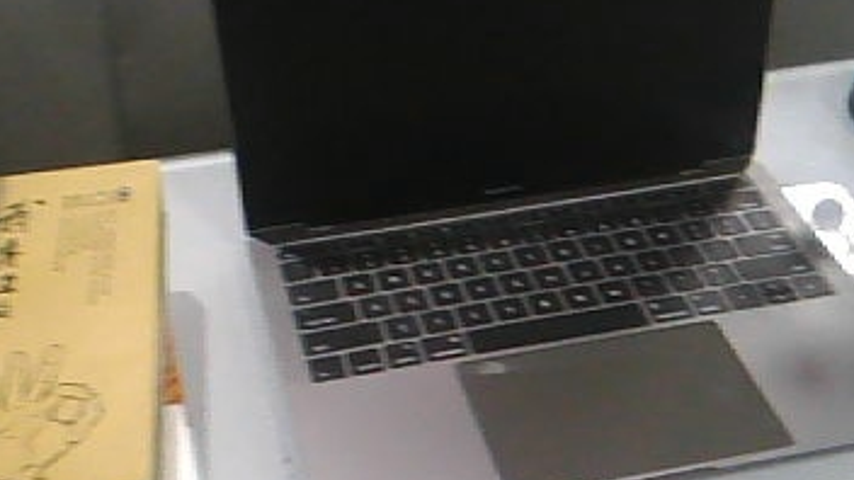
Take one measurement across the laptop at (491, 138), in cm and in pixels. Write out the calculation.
Actual size ≈ 29.4 cm
Edges: (240, 185), (760, 88)
Apparent size = √((760 - 240)² + (185 - 88)²) = 529 px
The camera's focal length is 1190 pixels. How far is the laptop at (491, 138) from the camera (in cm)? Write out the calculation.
Distance from the camera = focal length · actual size / apparent size = 1190 · 29.4 / 529 = 66.1 cm
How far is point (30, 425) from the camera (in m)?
0.478
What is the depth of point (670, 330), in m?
0.591
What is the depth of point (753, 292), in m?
0.612
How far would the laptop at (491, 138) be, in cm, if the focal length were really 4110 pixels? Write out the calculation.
Distance from the camera = focal length · actual size / apparent size = 4110 · 29.4 / 529 = 228.4 cm
